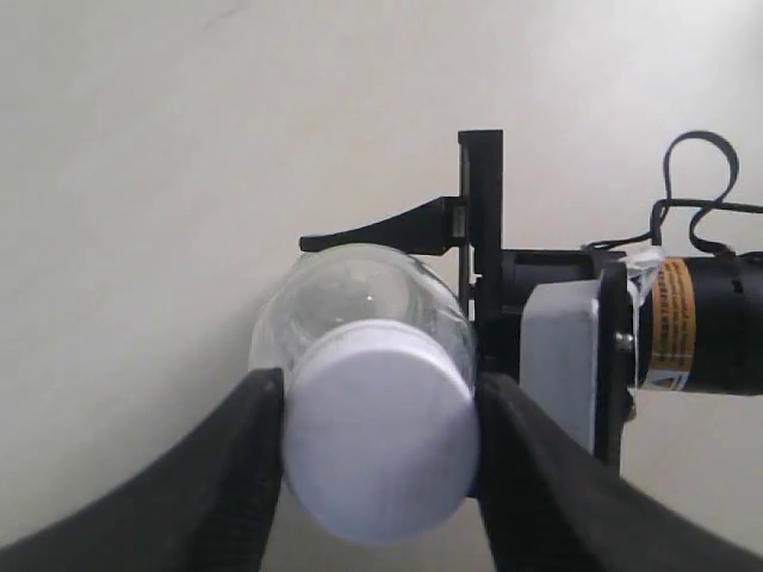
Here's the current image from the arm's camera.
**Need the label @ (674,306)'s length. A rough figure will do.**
About 2 inches.

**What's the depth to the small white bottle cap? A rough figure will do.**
4 inches or so.

